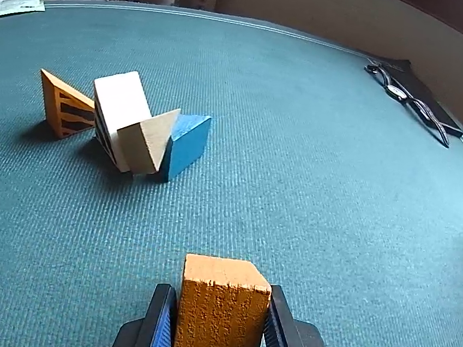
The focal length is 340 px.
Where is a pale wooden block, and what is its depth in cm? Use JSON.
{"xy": [144, 140], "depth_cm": 16.7}
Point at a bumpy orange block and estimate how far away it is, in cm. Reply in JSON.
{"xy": [226, 295], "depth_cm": 10.4}
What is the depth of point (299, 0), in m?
0.582
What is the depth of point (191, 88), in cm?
27.7
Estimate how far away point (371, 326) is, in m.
0.152
